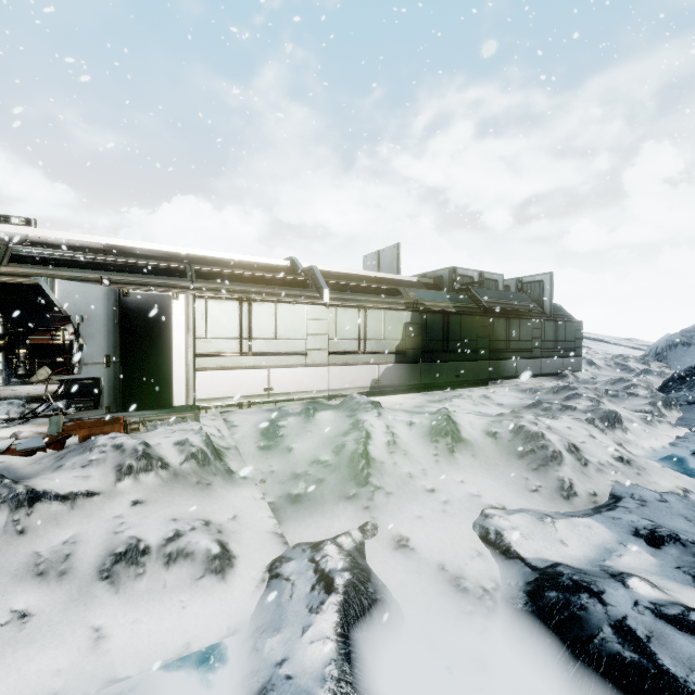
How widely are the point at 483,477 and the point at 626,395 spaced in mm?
9945

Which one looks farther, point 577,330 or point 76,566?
point 577,330

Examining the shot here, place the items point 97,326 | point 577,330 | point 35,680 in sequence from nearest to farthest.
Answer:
point 35,680 < point 97,326 < point 577,330

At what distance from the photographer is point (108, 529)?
4.01 m

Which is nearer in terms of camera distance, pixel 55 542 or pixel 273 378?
pixel 55 542

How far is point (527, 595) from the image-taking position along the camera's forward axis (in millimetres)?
3684

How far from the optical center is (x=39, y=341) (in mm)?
13391

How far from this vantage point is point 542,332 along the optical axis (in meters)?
15.7

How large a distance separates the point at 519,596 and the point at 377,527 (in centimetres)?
181

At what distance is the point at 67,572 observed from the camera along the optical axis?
3.52 m

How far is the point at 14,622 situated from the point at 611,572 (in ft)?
19.4

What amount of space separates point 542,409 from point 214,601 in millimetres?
9492

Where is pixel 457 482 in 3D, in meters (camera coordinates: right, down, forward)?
(1.88, 2.31, 5.93)

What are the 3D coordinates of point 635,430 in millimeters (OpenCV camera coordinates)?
(8025, 2312, 9672)

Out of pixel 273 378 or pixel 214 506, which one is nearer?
pixel 214 506

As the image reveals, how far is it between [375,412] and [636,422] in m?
8.27

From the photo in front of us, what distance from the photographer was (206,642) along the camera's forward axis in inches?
127

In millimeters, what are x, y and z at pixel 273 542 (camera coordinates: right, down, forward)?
(-965, 2529, 4508)

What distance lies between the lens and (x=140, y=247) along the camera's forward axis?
1045 centimetres

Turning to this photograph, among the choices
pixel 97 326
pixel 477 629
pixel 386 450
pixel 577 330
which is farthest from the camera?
pixel 577 330

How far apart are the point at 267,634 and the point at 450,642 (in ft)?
5.69

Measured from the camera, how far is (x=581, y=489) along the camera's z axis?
19.6 ft

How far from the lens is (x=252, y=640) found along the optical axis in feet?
10.7
